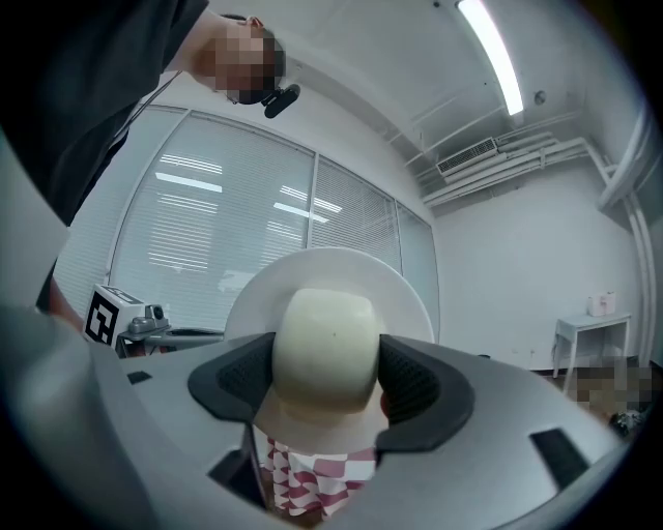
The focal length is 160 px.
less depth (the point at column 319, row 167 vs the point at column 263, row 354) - The point at column 263, row 354
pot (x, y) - No pot visible
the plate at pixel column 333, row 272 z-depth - 0.1 meters
